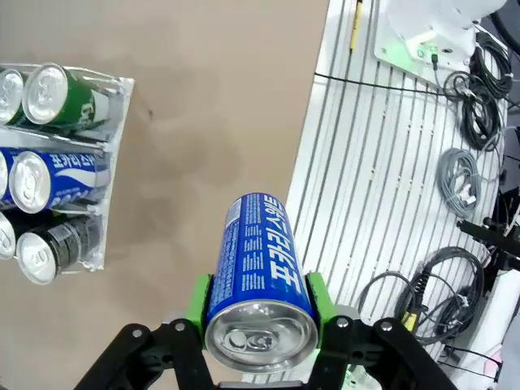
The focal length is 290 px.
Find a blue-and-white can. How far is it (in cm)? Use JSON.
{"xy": [261, 331], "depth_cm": 11.1}
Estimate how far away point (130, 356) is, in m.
0.086
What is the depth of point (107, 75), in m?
0.317
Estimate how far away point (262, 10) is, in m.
0.328
